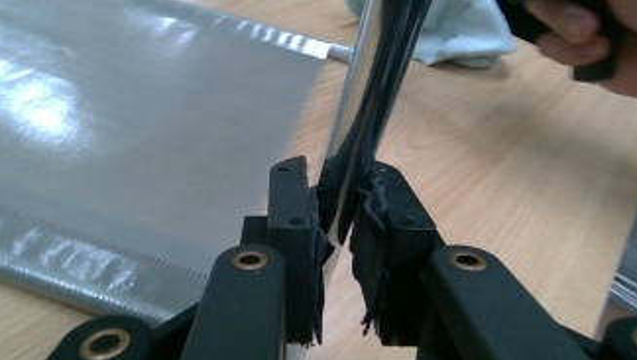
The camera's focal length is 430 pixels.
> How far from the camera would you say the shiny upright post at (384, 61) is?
0.081 m
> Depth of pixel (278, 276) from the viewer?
0.070 m
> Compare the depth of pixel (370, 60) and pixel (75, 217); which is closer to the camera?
Pixel (370, 60)
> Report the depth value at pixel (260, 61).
0.317 m
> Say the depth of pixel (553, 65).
0.457 m
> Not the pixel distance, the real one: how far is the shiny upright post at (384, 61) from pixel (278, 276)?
0.044 m
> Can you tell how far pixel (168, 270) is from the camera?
0.168 m
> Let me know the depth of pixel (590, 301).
0.212 m
